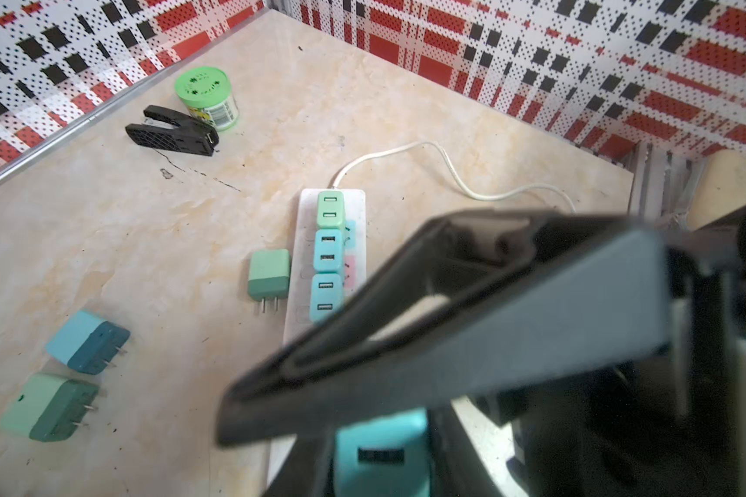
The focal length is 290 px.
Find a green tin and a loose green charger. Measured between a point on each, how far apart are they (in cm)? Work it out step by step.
Green tin: pixel (204, 91), depth ≈ 38.9 cm
Loose green charger: pixel (270, 275), depth ≈ 30.3 cm
Gap in the image plane ≈ 25.0 cm
Depth gap = 38.9 − 30.3 = 8.6 cm
Straight-line distance = √(gap in the image plane² + depth gap²) = √(25.0² + 8.6²) = 26.4 cm
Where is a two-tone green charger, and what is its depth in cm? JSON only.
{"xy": [49, 405], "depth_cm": 24.1}
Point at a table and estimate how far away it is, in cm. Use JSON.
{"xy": [139, 196], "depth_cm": 36.6}
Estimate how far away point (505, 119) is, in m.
0.478
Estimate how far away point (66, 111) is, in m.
0.434
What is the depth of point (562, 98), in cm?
49.3
